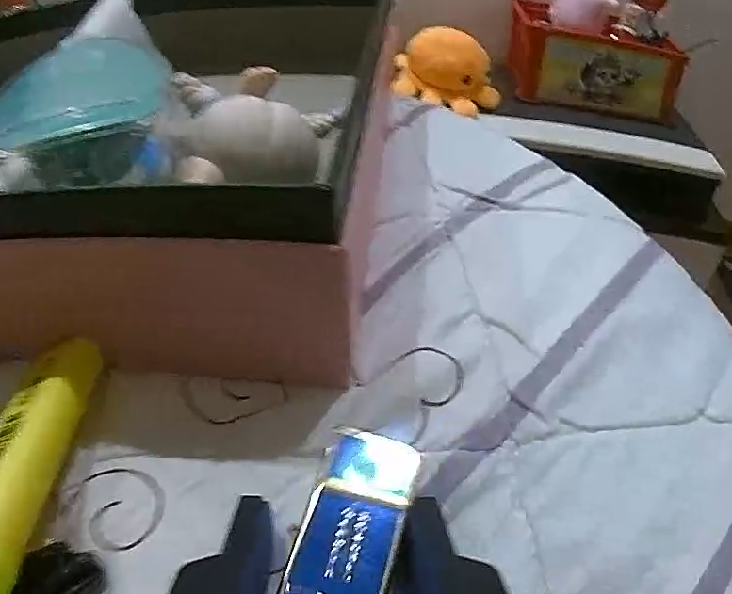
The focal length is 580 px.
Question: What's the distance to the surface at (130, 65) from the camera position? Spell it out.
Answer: Fourteen centimetres.

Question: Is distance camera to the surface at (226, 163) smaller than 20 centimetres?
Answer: Yes.

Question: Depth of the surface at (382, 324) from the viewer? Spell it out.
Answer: Sixteen centimetres.

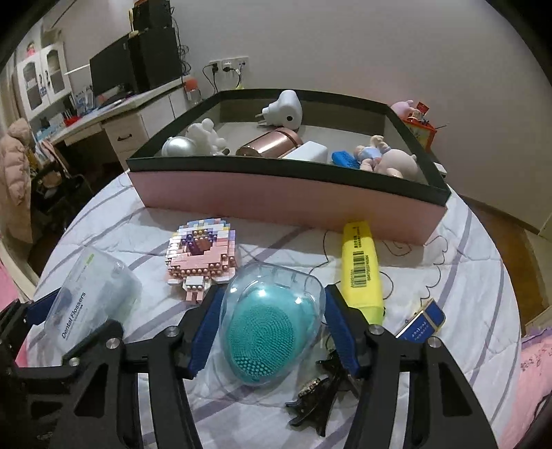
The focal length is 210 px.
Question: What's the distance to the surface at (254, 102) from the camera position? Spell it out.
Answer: Thirty centimetres.

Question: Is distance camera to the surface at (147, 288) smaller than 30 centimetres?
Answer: Yes.

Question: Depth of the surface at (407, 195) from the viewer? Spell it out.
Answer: Twelve centimetres.

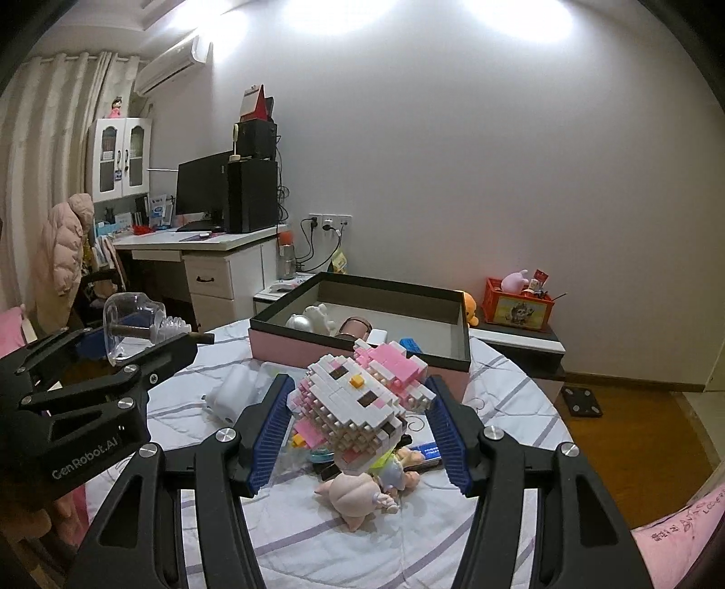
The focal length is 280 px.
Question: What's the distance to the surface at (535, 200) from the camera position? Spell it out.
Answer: One hundred nine centimetres.

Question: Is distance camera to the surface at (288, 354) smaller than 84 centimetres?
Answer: Yes.

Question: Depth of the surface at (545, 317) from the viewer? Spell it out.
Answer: One hundred nine centimetres.

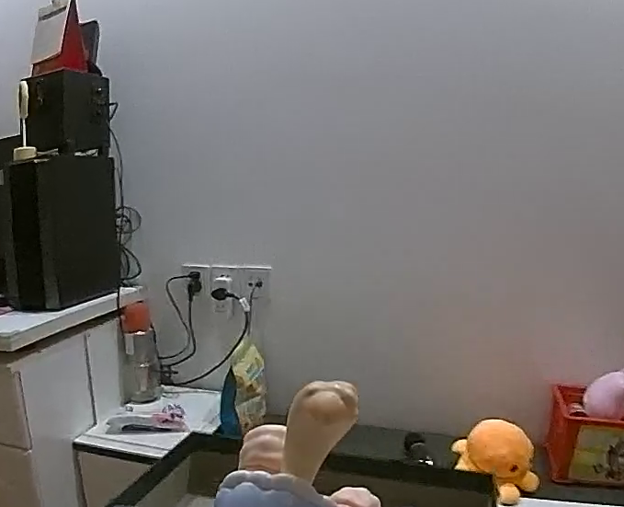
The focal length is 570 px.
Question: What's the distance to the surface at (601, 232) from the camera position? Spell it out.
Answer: One hundred twenty-two centimetres.

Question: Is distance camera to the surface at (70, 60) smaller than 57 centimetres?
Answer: No.

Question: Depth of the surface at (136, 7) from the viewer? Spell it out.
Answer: One hundred forty-five centimetres.

